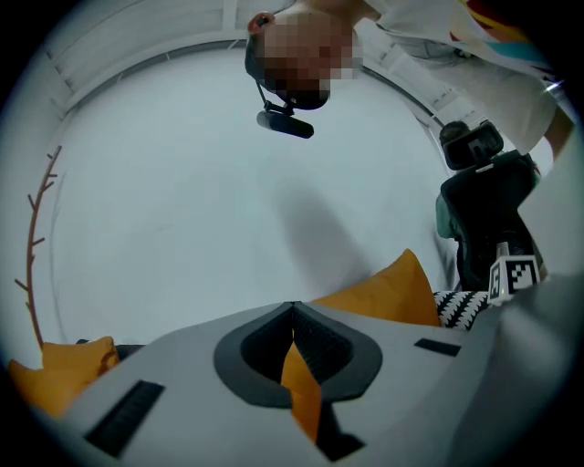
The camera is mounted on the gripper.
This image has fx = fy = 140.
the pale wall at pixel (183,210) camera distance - 39.5 centimetres
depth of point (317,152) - 54.6 centimetres
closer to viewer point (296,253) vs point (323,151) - point (296,253)
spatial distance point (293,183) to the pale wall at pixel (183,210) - 40.1 centimetres
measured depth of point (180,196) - 39.6 centimetres
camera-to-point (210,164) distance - 43.7 centimetres
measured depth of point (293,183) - 49.7 centimetres
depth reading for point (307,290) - 44.3 centimetres
